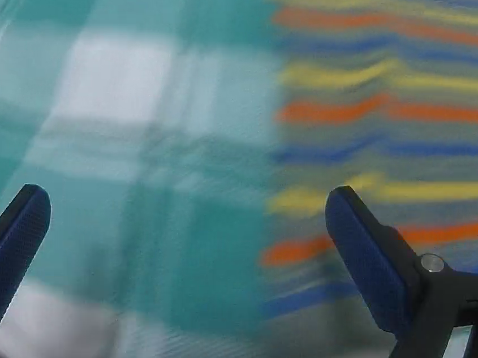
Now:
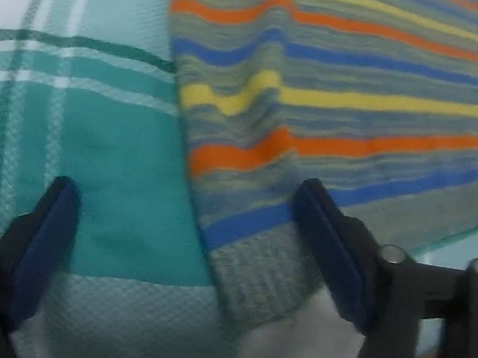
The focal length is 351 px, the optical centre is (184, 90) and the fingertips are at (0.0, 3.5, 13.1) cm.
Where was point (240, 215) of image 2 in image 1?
[307, 289]
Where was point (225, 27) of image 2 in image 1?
[332, 126]
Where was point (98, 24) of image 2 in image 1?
[218, 123]
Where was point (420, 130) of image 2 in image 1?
out of view
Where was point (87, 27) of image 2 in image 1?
[209, 126]
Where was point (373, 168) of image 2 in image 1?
[451, 253]
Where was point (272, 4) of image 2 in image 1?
[376, 98]
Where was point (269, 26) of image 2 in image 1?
[372, 123]
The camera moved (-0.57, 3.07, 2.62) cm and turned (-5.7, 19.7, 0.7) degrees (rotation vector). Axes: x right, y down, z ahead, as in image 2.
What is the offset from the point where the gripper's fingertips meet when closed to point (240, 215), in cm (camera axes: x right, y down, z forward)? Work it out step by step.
Same point in image 1: (307, 289)
Lens distortion: too large to triangulate
Depth by eye ≈ 11.8 cm
Right of the camera ≈ 2.0 cm
Down from the camera ≈ 4.5 cm
From the fingertips = (right, down, depth) − fingertips = (2.0, 4.5, 11.8) − (0.0, 3.5, 13.1) = (2.0, 1.0, -1.3) cm
Is that point where the fingertips would close? maybe
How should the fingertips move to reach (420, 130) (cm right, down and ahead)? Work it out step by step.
Same point in image 1: out of view, so can't triangulate
Depth by eye ≈ 16.1 cm
Right of the camera ≈ 13.0 cm
Down from the camera ≈ 2.2 cm
From the fingertips = (right, down, depth) − fingertips = (13.0, 2.2, 16.1) − (0.0, 3.5, 13.1) = (13.0, -1.3, 3.0) cm
Is that point where the fingertips would close? no
